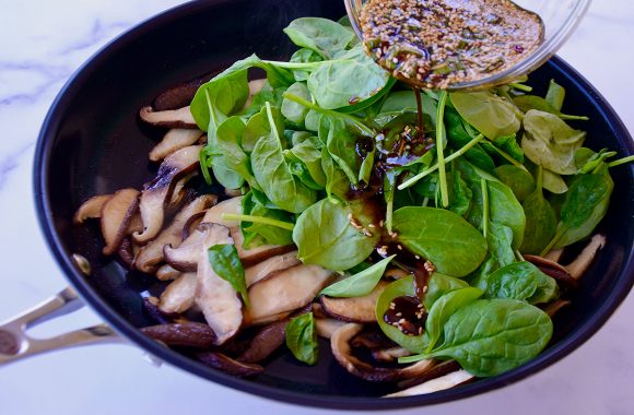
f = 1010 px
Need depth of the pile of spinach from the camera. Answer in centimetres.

51.4 centimetres.

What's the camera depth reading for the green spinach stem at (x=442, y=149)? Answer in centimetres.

48.7 centimetres.

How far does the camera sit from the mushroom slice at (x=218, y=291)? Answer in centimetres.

47.6 centimetres.

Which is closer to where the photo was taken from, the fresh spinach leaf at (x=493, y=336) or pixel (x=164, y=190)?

The fresh spinach leaf at (x=493, y=336).

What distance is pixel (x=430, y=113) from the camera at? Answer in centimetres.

50.4 centimetres.

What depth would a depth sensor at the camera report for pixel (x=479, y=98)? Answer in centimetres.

49.9 centimetres.

